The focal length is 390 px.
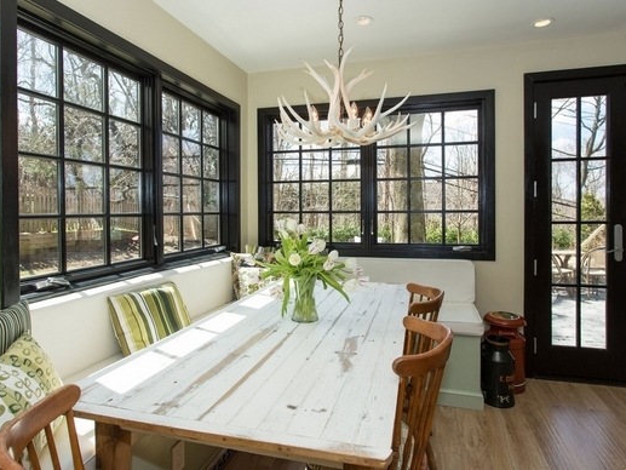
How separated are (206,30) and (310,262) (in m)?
2.20

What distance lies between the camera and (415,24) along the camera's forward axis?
2.88 m

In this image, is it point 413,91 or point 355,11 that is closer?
point 355,11

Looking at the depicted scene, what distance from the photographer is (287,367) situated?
1.42 meters

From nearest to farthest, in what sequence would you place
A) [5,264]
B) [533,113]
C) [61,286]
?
1. [5,264]
2. [61,286]
3. [533,113]

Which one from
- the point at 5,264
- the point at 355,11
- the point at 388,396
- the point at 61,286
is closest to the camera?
the point at 388,396

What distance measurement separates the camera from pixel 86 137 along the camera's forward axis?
7.63 ft

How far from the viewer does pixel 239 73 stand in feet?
12.5

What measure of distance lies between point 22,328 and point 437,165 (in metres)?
3.13

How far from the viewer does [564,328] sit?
124 inches

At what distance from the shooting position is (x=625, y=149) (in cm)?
297

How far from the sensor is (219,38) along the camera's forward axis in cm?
317

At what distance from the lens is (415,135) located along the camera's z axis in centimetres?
354

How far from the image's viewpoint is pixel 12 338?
161 cm

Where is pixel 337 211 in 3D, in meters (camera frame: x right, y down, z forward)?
(0.24, -0.23, 3.78)

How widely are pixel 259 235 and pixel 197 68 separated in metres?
1.63

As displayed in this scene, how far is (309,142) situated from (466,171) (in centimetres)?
189

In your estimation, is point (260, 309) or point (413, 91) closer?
point (260, 309)

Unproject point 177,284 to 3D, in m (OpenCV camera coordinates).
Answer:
(-0.97, 0.35, 2.83)

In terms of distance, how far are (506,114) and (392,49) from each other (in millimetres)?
1122

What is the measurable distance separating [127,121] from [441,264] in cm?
262

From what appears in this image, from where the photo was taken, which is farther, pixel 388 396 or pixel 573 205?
pixel 573 205

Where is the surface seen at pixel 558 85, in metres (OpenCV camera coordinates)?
(2.02, -1.23, 3.12)
